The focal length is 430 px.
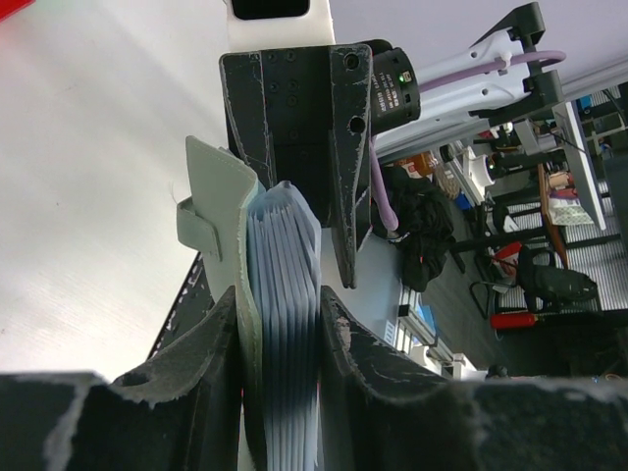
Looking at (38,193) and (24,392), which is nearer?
(24,392)

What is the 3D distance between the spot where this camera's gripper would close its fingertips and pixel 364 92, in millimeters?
117

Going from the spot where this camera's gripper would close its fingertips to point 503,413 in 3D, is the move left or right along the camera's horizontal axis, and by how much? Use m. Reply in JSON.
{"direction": "right", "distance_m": 0.026}

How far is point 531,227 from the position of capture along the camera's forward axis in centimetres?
429.0

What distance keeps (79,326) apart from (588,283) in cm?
447.2

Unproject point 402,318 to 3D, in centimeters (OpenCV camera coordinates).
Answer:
(19.5, 18.4, 95.5)

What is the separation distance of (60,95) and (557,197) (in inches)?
137.38

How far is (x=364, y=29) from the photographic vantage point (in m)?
0.784

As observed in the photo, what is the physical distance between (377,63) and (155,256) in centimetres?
34.5

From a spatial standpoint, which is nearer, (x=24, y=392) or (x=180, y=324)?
(x=24, y=392)

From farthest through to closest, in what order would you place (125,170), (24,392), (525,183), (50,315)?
(525,183)
(125,170)
(50,315)
(24,392)

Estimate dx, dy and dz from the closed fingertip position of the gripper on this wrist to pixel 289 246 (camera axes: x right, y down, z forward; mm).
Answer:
(5, -16, -34)

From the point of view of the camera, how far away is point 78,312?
0.418m

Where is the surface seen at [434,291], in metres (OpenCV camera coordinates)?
(0.932, 0.442, 3.382)

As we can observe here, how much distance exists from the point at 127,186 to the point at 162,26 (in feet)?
0.851

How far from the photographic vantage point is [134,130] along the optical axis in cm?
51.9

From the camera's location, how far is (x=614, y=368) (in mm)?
4070

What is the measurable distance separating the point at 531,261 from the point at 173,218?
4.130 metres

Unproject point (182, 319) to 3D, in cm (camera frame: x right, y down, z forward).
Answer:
(-16.4, 10.4, 51.5)

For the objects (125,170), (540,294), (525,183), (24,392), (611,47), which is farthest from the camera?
(525,183)

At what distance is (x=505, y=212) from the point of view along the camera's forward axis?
4.508m

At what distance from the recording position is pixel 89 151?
1.525 feet

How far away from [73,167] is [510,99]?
1.467ft

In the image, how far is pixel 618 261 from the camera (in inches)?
161.10

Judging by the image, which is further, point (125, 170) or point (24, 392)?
point (125, 170)

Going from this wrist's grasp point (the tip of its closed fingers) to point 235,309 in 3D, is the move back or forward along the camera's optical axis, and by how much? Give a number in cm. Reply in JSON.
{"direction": "back", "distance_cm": 3.3}

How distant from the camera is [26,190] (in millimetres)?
401
